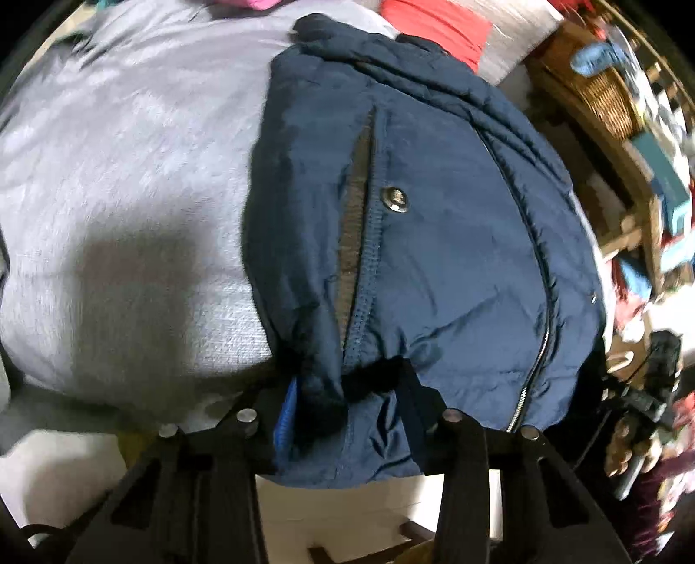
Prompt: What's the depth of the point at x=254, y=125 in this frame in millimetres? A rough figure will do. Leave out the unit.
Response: 134

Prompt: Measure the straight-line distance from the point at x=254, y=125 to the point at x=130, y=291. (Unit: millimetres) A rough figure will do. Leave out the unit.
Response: 120

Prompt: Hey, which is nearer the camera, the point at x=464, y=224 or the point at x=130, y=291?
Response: point at x=130, y=291

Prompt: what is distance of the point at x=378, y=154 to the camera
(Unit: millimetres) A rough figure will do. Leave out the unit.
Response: 139

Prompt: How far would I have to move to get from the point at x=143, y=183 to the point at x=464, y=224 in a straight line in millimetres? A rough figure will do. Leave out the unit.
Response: 190

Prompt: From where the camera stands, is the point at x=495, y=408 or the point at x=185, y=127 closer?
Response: point at x=185, y=127

